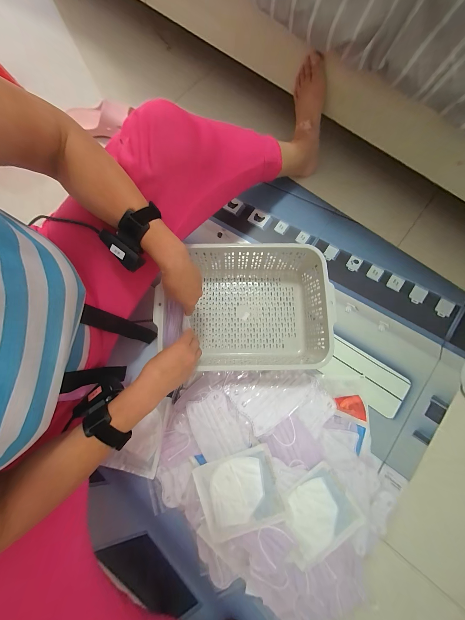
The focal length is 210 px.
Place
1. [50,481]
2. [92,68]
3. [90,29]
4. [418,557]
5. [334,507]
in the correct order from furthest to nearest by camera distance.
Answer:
[92,68], [90,29], [418,557], [334,507], [50,481]

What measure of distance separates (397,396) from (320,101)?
27.88 inches

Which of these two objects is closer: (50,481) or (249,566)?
(50,481)

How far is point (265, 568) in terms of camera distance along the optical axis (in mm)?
405

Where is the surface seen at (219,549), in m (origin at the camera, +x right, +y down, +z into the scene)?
(-0.025, 0.472, 0.417)

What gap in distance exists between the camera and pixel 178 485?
0.453m

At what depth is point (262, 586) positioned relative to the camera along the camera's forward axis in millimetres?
409

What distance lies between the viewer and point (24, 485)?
9.50 inches

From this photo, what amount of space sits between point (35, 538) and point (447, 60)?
972 millimetres

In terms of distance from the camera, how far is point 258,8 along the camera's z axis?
1.370ft

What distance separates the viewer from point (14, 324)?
20.8cm

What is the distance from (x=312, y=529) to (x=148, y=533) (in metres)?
0.337

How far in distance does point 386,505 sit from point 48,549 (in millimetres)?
617

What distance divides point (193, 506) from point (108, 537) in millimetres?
192

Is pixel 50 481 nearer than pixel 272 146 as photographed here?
Yes

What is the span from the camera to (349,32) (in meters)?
0.373

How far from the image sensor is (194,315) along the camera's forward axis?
20.73 inches

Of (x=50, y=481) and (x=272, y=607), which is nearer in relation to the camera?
(x=50, y=481)

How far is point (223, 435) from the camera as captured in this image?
1.456 ft

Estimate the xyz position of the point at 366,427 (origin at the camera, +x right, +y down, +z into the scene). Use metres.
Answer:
(0.296, 0.261, 0.468)

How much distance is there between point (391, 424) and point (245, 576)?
43.8 cm

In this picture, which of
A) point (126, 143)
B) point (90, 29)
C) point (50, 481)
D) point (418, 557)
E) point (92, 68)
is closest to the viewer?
point (50, 481)

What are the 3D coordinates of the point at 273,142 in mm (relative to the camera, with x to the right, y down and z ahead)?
(93, -376, 475)
